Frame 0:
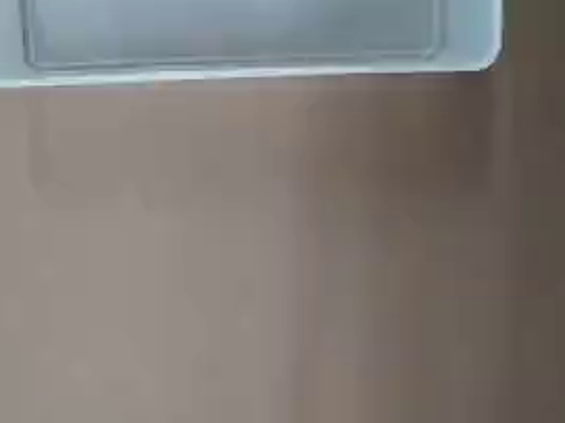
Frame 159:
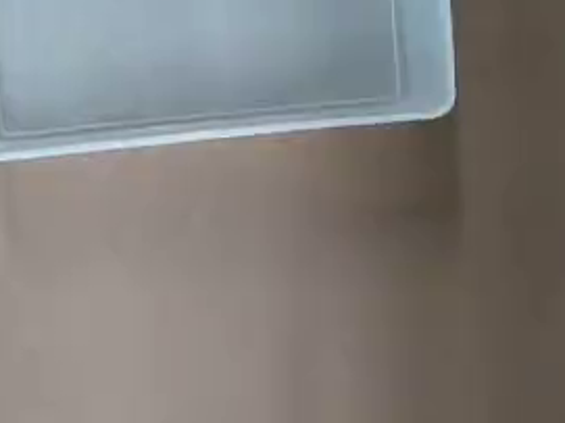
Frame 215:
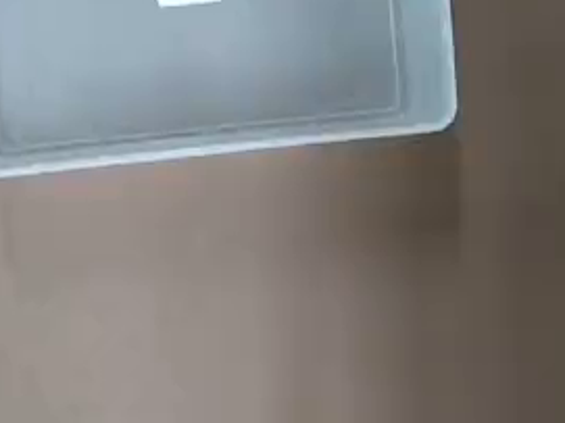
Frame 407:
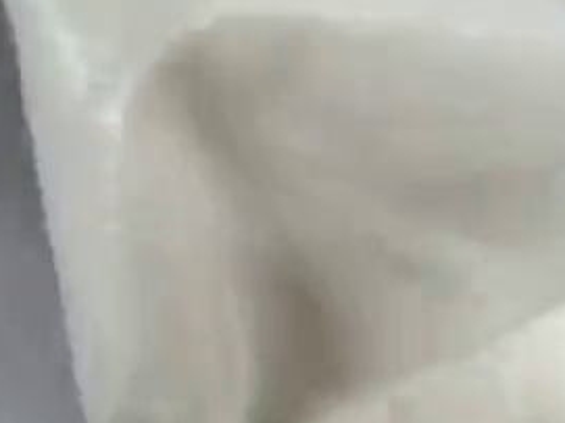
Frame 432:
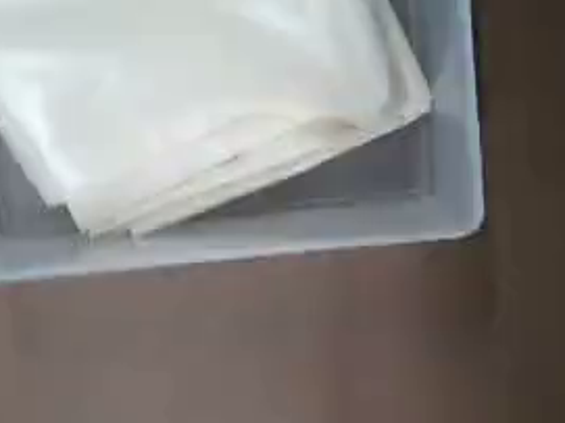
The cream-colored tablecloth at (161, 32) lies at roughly 438 millimetres from the camera.
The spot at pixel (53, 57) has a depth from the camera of 443 millimetres.
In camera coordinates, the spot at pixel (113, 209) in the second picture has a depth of 590 millimetres.
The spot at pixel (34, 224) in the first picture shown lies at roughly 592 millimetres from the camera.
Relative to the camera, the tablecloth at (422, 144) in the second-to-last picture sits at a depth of 151 millimetres.
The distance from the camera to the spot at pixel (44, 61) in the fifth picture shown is 443 millimetres.
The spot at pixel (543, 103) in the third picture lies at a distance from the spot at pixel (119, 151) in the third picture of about 301 millimetres.
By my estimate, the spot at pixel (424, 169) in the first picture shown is 597 millimetres from the camera.
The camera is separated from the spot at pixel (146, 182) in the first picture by 591 millimetres.
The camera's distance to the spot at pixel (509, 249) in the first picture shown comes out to 608 millimetres.
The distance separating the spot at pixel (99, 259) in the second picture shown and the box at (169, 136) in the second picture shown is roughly 142 millimetres.
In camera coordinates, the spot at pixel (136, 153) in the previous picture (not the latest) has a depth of 122 millimetres.
